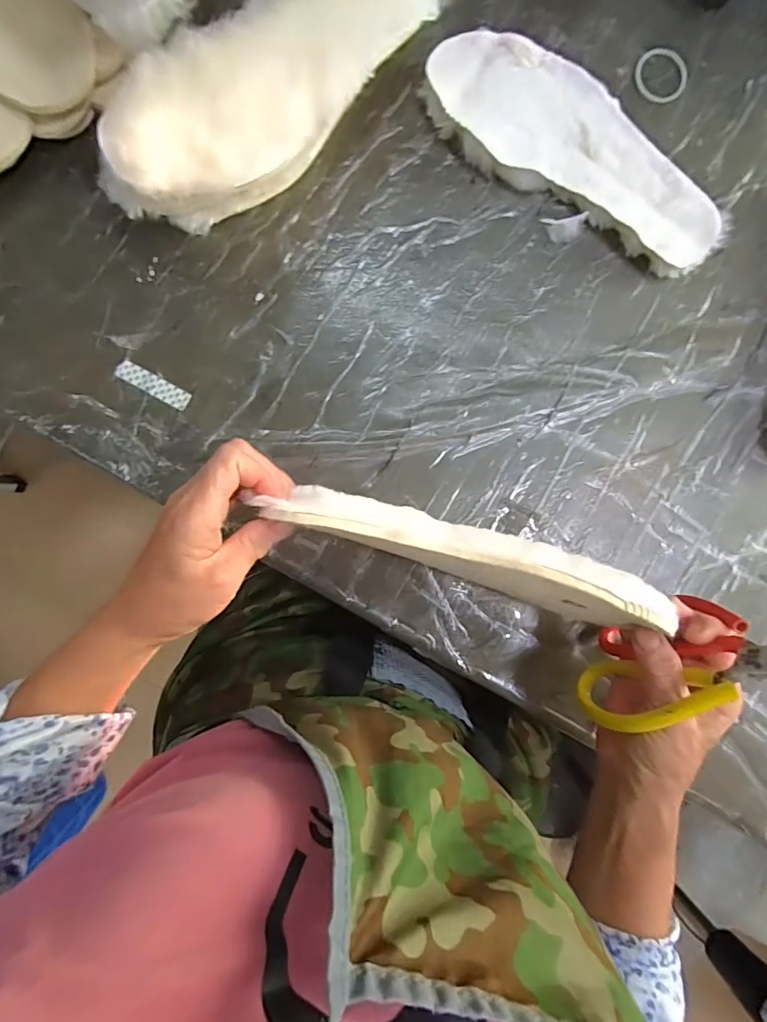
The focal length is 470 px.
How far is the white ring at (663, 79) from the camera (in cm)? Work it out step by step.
Edge pixels: (660, 46), (660, 105)
Physical span ≈ 4.8 cm
Apparent span = 105 - 46 = 59 px
Distance from the camera = focal length × physical span / apparent span = 470 × 4.8 / 59 = 38.2 cm
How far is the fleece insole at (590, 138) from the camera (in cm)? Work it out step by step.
Edge pixels: (428, 58), (726, 235)
Physical span ≈ 27.1 cm
Apparent span = √((726 - 428)² + (235 - 58)²) = 347 px
Distance from the camera = focal length × physical span / apparent span = 470 × 27.1 / 347 = 36.7 cm
